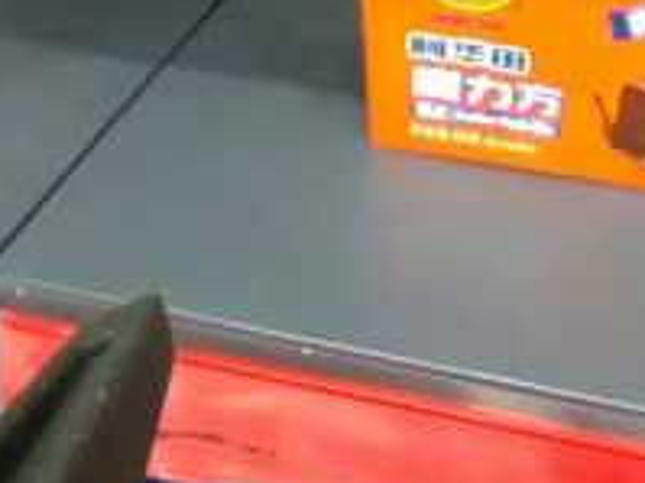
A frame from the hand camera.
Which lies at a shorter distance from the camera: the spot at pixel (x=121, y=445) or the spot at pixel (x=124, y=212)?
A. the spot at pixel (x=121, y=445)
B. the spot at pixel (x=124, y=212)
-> A.
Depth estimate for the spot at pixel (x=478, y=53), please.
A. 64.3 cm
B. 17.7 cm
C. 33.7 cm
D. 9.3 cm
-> C.
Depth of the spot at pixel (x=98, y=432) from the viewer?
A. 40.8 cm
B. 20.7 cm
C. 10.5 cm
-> C.
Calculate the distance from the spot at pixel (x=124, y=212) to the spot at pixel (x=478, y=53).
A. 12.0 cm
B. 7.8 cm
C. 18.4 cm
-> A.
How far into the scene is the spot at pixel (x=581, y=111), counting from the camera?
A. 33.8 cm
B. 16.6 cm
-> A.
